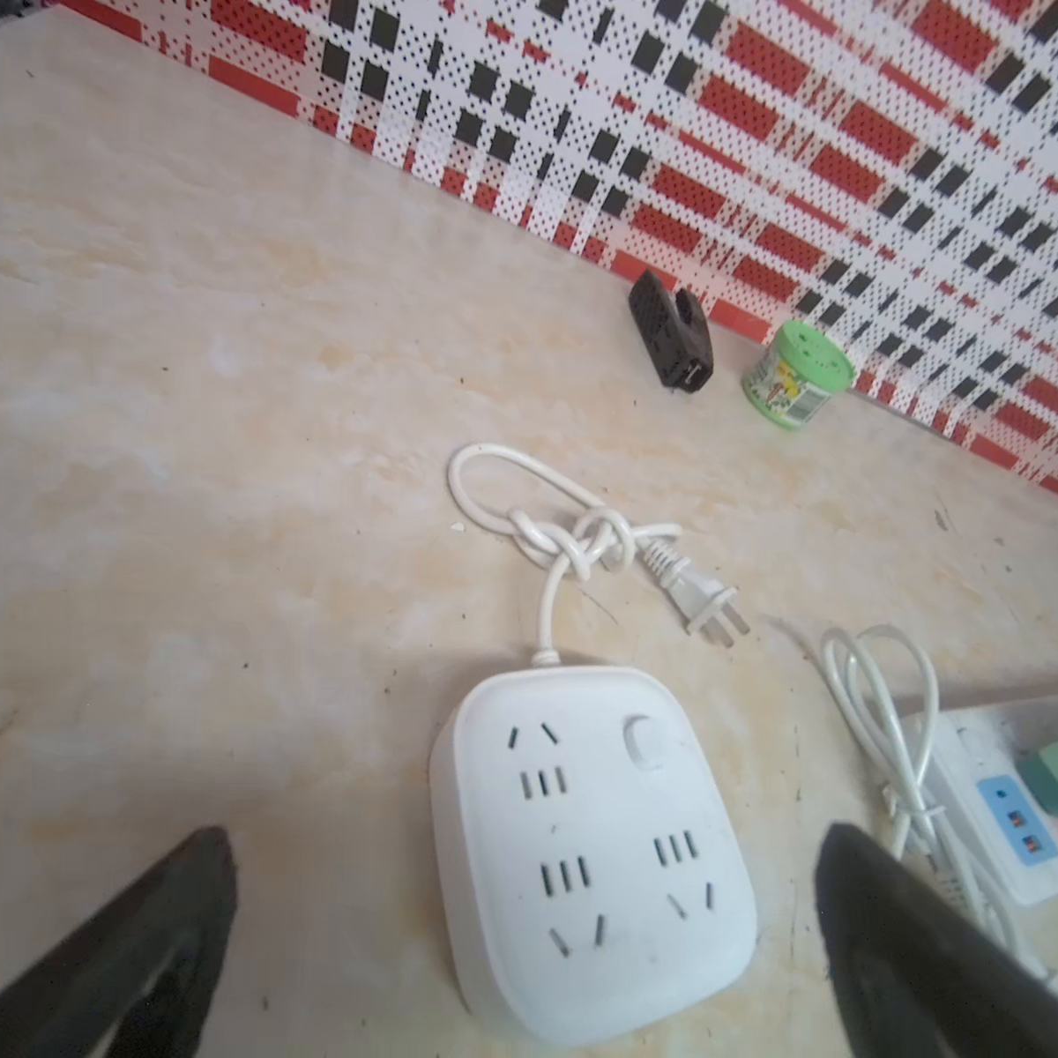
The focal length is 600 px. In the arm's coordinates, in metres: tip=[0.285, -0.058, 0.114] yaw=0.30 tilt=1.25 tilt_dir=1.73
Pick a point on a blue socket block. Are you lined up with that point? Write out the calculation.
Blue socket block: at (1019, 821)
Spot straight below the gripper: (369, 981)
Offset right in the picture ~ 0.287 m
Offset up in the picture ~ 0.065 m
Picture right, in the arm's axes = (cos(yaw), sin(yaw)) = (cos(0.30), sin(0.30)) = (0.955, 0.296)
Picture up, in the arm's axes = (-sin(yaw), cos(yaw)) = (-0.296, 0.955)
Move = offset right * picture right + offset up * picture up = 0.287 * (0.955, 0.296) + 0.065 * (-0.296, 0.955) = (0.255, 0.147) m
New position = tip + move = (0.285, -0.058) + (0.255, 0.147) = (0.540, 0.089) m
Distance to move = sqrt(0.255**2 + 0.147**2) = 0.294 m
Lined up (within 0.02 m)? 0.294 >= 0.02, so no
